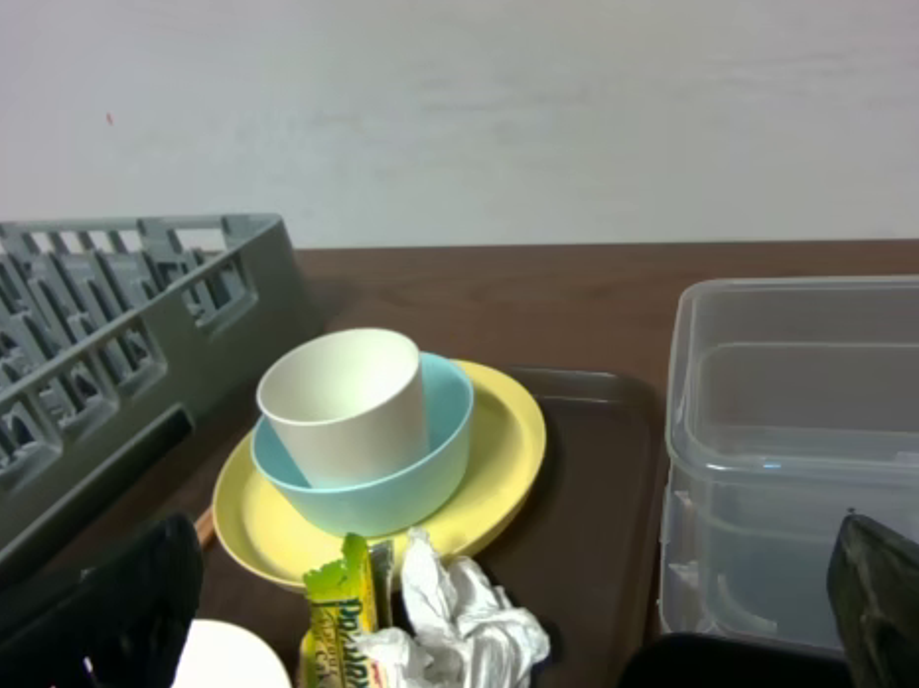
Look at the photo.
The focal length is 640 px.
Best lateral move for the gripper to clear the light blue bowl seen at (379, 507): right.
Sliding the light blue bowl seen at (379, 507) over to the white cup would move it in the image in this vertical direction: up.
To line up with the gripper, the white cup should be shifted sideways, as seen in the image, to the right.
